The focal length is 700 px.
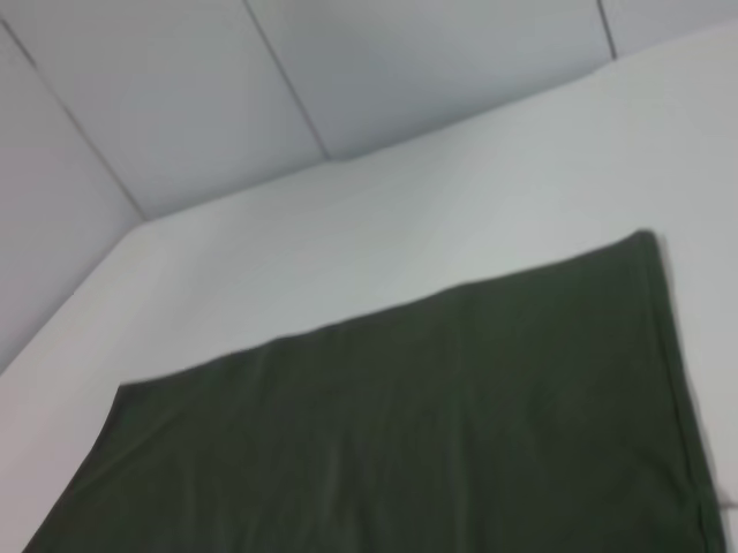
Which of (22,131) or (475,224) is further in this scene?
(22,131)

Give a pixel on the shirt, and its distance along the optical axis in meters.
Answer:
(404,425), 0.477 meters

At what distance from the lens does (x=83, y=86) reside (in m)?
1.014

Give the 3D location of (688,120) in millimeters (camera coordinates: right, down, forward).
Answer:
(277, -140, 623)

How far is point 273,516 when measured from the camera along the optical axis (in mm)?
465

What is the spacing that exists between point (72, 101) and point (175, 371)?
55.4cm

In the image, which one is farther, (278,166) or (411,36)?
(278,166)

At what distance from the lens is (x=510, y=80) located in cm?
82.1

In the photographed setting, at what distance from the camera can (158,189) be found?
110.2 cm

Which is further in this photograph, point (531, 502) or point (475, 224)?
point (475, 224)

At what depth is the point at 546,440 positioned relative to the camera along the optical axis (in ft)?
1.352

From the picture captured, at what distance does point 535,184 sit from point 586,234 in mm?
113

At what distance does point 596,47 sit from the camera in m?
0.777

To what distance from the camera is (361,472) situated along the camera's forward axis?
1.510ft

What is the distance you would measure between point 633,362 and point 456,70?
0.506 m

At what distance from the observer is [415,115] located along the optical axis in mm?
886

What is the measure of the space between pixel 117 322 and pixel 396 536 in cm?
57.4

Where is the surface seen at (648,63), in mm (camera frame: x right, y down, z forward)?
(290, -229, 749)
